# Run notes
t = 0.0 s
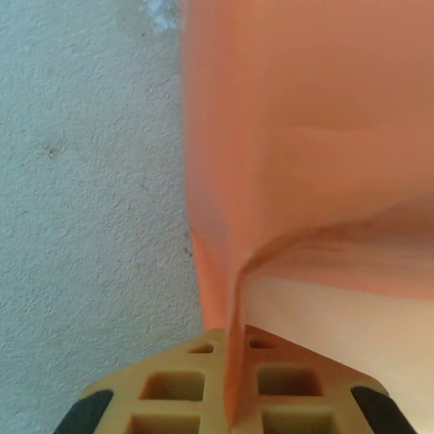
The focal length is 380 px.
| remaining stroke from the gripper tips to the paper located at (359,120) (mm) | 39 |
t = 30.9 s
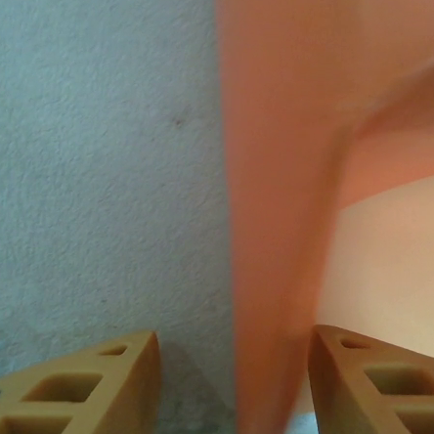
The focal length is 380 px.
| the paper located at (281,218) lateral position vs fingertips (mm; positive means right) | 13 |
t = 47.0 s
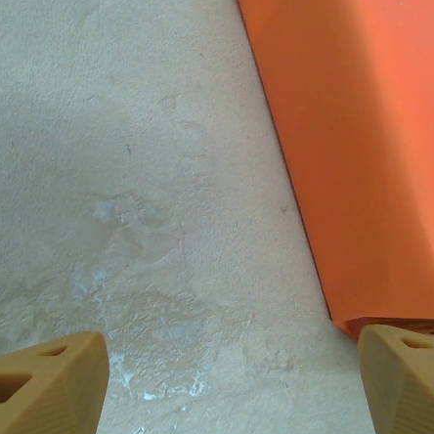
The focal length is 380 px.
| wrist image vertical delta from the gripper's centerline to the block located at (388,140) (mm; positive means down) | -27 |
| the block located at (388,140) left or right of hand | right |
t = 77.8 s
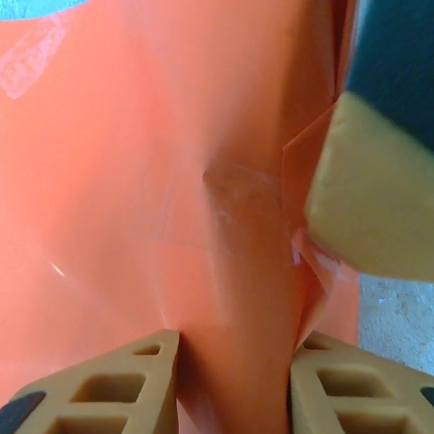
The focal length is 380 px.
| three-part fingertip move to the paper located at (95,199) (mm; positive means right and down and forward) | -43, -21, 40 |
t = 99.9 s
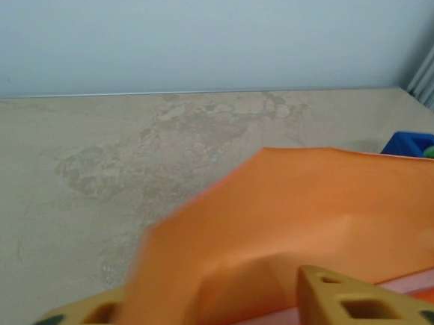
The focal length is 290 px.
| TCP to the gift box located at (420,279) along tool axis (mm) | 18 |
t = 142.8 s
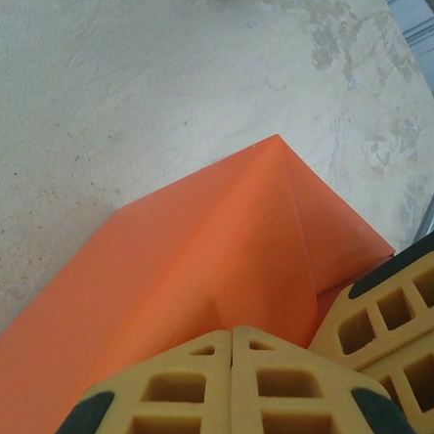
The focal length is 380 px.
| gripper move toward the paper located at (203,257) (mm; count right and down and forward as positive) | -7, -16, 15 |
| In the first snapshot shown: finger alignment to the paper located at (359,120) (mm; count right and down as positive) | 37, -46 |
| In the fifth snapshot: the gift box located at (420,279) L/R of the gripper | right |
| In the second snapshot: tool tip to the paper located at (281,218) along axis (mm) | 21 |
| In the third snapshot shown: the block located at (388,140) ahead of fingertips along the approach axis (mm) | 84 |
